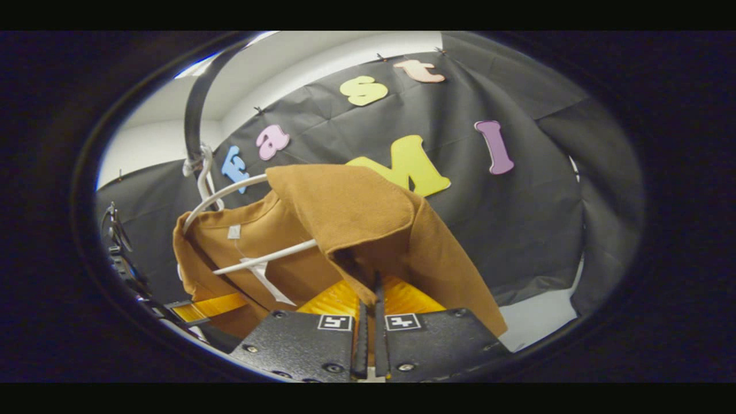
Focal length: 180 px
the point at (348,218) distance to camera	11.7 centimetres
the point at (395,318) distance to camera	7.2 centimetres
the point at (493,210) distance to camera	54.3 centimetres
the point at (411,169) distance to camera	58.5 centimetres
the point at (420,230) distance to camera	12.7 centimetres
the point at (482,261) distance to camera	64.7 centimetres
